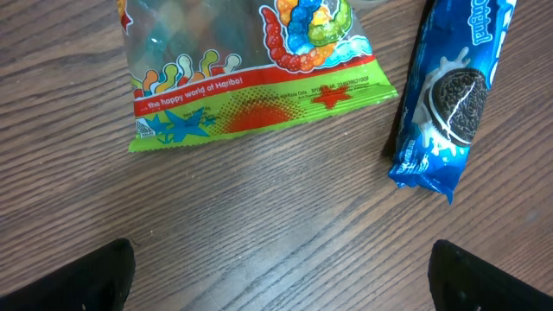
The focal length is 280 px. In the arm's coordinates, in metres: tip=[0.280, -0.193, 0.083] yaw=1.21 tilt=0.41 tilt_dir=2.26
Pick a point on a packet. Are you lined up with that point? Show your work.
Packet: pixel (465, 26)
Spot straight below the gripper: (245, 193)
Error right in the picture ≈ 0.133 m
Error up in the picture ≈ 0.108 m
Picture right, in the arm's axes = (cos(yaw), sin(yaw)) = (cos(1.21), sin(1.21)) = (0.353, 0.936)
Picture up, in the arm's axes = (-sin(yaw), cos(yaw)) = (-0.936, 0.353)
Move = error right × picture right + error up × picture up = 0.133 × (0.353, 0.936) + 0.108 × (-0.936, 0.353) = (-0.054, 0.163) m
Target = tip + move = (0.280, -0.193) + (-0.054, 0.163) = (0.226, -0.030) m
Length of the move = √((-0.054)² + 0.163²) = 0.172 m
Lined up (within 0.02 m)? 0.172 ≥ 0.02, so no
